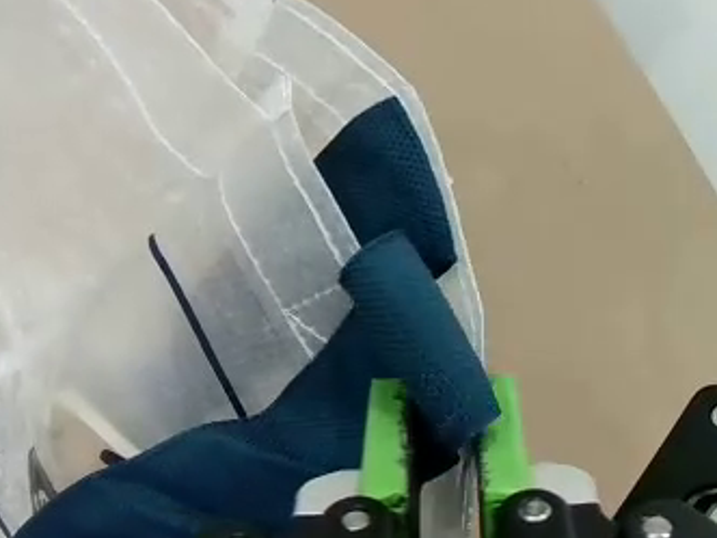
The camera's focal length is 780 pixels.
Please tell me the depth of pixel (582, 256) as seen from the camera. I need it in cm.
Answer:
approx. 60.0 centimetres
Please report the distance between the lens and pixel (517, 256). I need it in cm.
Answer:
approx. 55.5 centimetres
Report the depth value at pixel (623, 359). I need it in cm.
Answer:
approx. 58.5 centimetres
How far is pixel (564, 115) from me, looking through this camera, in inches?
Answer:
approx. 25.8 inches
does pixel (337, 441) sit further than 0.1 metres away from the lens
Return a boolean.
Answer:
true
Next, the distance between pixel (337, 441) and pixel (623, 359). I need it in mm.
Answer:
approx. 482 millimetres
